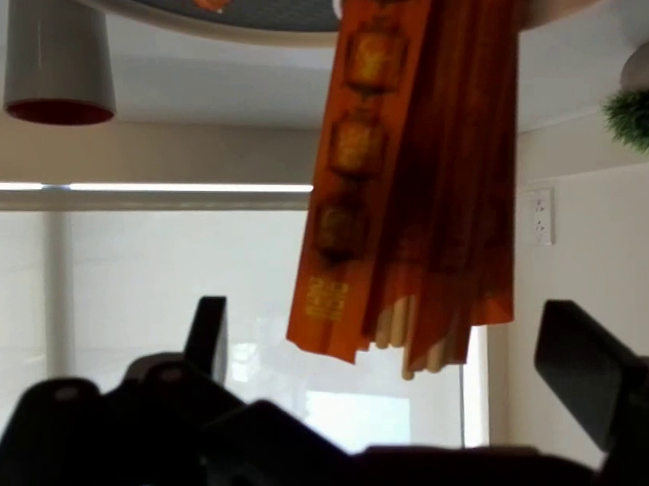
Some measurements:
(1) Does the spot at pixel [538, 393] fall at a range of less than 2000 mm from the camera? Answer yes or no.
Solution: yes
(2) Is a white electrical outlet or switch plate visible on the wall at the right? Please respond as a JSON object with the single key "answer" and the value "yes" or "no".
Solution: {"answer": "yes"}
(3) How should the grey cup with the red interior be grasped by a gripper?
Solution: Gently, around its outer sides
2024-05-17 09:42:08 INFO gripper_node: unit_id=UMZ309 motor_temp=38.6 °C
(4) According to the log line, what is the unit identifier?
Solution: UMZ309
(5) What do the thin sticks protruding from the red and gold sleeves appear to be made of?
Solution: Wood or bamboo
